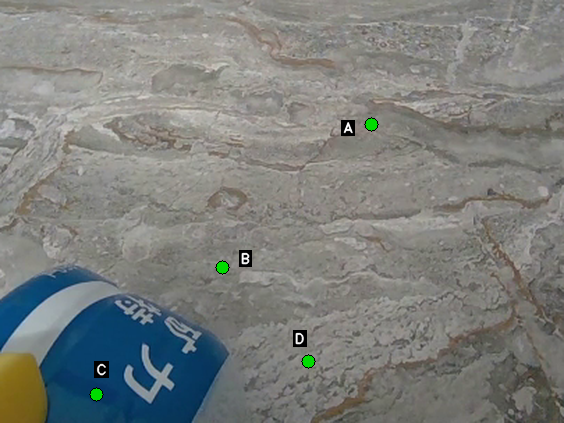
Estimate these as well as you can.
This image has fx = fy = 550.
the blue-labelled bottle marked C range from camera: 10.4 cm
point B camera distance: 19.1 cm
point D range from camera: 17.0 cm
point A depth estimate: 23.4 cm
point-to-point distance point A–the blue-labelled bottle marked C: 16.6 cm
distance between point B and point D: 4.4 cm
